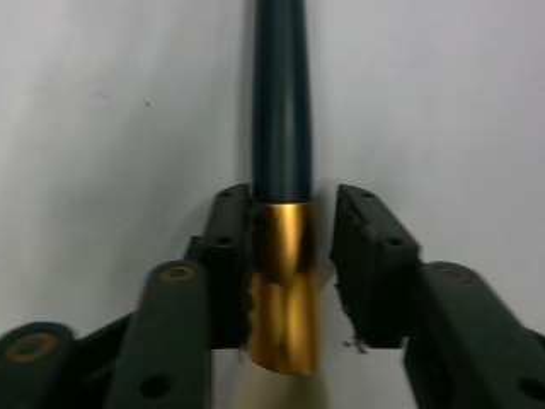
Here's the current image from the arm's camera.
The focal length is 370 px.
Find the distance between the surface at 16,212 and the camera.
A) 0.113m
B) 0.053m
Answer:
A)
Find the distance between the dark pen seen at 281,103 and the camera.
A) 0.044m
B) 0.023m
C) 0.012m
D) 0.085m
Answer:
D)
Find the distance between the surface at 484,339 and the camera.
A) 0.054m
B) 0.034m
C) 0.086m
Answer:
A)
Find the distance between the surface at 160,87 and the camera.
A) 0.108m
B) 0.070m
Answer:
A)
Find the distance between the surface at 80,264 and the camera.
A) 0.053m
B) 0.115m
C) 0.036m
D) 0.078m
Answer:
B)
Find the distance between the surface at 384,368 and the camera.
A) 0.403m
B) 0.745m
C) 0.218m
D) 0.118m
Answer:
D)
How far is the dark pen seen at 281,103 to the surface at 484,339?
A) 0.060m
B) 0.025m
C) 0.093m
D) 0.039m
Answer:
A)
